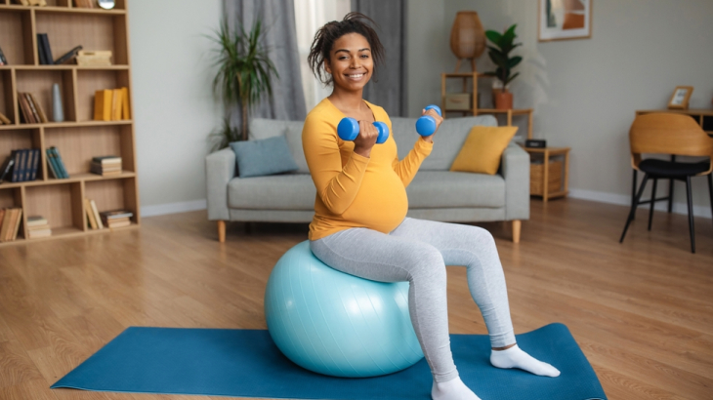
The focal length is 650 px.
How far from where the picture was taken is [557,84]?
219 inches

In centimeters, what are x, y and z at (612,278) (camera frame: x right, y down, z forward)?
(126, 39, 317)

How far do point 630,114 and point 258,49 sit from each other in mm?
2995

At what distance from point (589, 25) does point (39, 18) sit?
4.11 m

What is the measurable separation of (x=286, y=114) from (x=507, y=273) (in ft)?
9.39

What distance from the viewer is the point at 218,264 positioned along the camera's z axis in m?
3.55

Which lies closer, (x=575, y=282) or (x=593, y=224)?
(x=575, y=282)

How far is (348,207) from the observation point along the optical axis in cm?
195

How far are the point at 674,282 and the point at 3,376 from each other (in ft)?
9.38

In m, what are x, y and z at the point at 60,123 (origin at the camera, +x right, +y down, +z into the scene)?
(-1.93, -0.50, 4.20)

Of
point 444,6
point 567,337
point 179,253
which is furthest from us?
point 444,6

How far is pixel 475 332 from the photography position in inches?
98.1

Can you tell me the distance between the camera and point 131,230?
4.48 meters

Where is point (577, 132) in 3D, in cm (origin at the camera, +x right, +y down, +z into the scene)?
(187, -57, 545)

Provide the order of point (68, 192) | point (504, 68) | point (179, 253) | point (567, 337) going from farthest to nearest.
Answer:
point (504, 68)
point (68, 192)
point (179, 253)
point (567, 337)

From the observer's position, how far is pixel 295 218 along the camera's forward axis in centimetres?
402

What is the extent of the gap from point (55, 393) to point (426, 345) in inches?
46.0

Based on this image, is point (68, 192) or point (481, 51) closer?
point (68, 192)

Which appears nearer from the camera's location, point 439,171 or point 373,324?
point 373,324

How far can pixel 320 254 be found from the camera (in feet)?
6.72

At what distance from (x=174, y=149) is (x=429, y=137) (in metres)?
3.41

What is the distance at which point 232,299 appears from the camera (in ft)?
9.66

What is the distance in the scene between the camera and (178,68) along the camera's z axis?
5.02 metres
